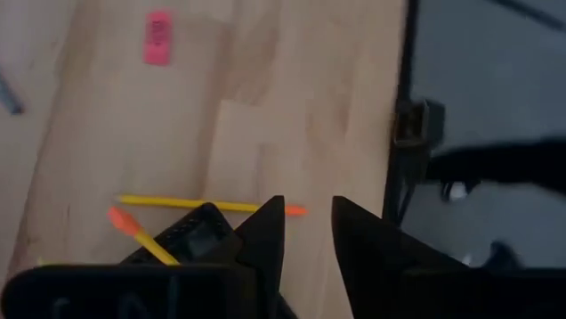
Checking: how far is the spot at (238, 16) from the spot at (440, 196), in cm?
Approximately 31.3 cm.

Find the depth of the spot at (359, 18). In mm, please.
Its depth is about 340 mm.

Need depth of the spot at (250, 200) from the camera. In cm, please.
Looks like 28.9 cm.

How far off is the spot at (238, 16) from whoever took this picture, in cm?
The depth is 30.0 cm.

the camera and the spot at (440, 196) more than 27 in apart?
Nope.

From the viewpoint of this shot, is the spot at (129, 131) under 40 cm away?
Yep.

